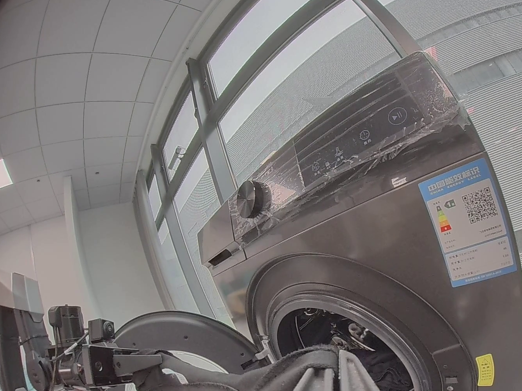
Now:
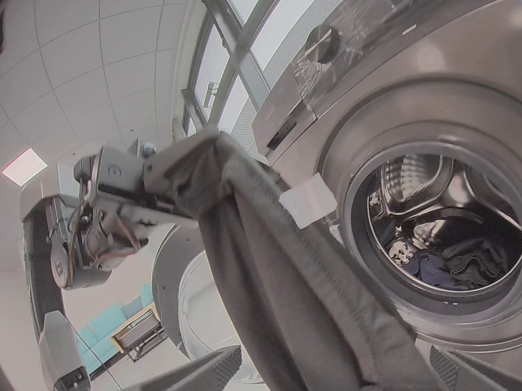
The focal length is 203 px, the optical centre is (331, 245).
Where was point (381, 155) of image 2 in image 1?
[296, 302]
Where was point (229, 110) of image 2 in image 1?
[190, 177]
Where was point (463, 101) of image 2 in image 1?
[356, 278]
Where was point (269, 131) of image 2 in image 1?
[211, 251]
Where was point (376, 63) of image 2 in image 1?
[289, 232]
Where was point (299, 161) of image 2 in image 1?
[234, 283]
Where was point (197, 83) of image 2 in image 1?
[167, 142]
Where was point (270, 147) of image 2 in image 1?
[211, 263]
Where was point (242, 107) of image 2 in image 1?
[201, 176]
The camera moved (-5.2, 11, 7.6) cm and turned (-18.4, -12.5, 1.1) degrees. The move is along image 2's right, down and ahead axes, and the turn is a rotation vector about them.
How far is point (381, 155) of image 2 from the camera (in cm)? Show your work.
In image 1: (296, 302)
Lens distortion: too large to triangulate
Estimated depth ≈ 25.7 cm
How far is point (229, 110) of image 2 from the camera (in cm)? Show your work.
In image 1: (190, 177)
Lens distortion: too large to triangulate
Estimated depth ≈ 170.8 cm
